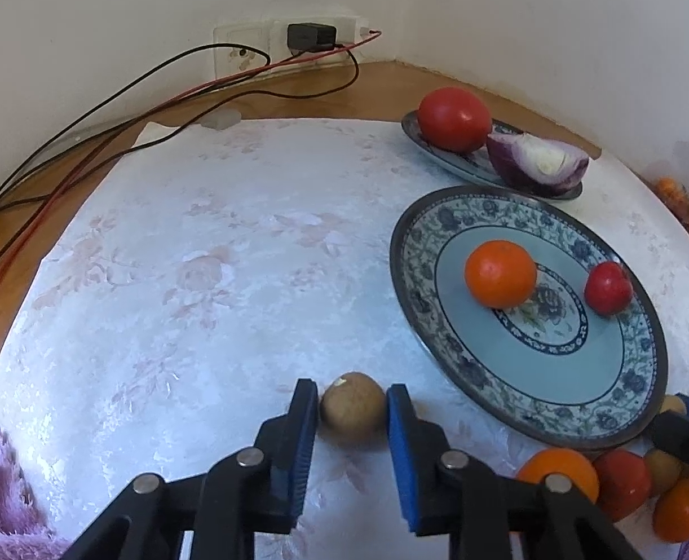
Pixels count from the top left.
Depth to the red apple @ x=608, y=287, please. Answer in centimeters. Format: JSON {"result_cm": 14.9}
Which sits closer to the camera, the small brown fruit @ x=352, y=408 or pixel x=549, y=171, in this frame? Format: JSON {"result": "small brown fruit @ x=352, y=408"}
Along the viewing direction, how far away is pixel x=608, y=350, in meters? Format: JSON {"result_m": 0.146}
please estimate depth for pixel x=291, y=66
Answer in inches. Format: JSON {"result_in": 18.3}
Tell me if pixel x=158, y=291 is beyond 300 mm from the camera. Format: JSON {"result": false}
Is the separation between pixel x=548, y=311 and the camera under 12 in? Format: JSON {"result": true}
